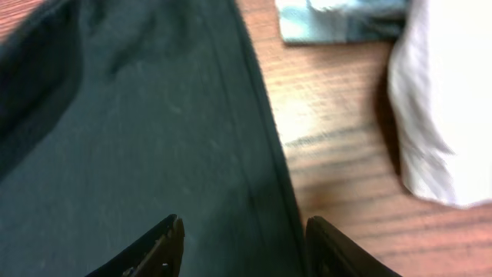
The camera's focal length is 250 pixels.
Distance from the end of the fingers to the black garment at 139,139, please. 10.0 centimetres
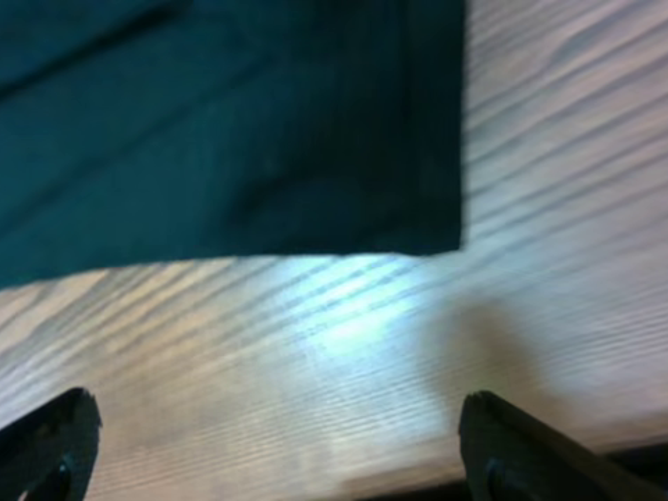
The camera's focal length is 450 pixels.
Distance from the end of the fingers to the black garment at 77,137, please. 13.6 centimetres
